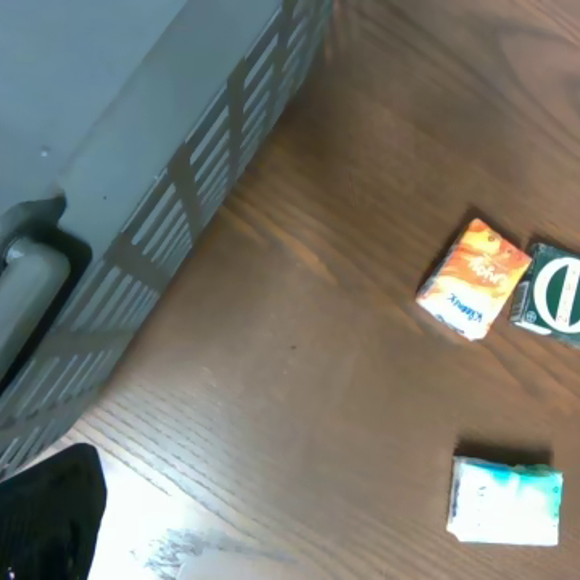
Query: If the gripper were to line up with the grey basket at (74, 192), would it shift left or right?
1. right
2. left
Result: 2. left
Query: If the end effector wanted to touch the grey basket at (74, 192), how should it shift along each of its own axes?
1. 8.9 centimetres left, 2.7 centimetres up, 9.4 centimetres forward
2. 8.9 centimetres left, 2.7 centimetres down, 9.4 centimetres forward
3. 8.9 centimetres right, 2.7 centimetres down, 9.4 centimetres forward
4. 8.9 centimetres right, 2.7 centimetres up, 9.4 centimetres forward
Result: 1. 8.9 centimetres left, 2.7 centimetres up, 9.4 centimetres forward
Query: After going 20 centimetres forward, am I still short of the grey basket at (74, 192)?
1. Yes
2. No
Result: 2. No
